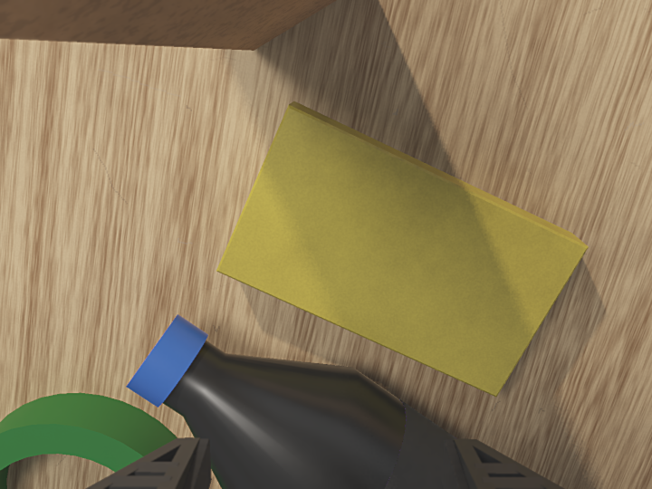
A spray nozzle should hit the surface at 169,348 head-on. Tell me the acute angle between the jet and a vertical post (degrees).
44 deg.
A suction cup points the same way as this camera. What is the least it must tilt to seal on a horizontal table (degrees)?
17 deg.
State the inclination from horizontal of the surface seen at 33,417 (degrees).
90 deg.
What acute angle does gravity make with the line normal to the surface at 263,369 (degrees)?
83 deg.
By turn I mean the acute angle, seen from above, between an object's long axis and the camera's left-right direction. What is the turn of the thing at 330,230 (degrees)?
25 deg.
